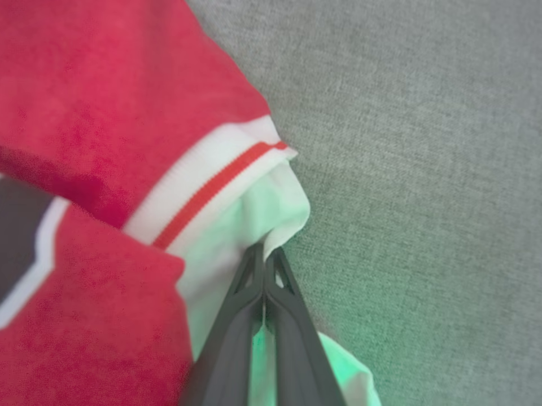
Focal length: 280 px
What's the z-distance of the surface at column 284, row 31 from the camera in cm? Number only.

12.0

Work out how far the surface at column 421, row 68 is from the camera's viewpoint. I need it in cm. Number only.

13.1

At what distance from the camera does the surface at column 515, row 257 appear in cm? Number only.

13.1

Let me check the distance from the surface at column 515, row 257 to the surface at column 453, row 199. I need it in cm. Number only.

4.1

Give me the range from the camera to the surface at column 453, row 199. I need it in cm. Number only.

12.8

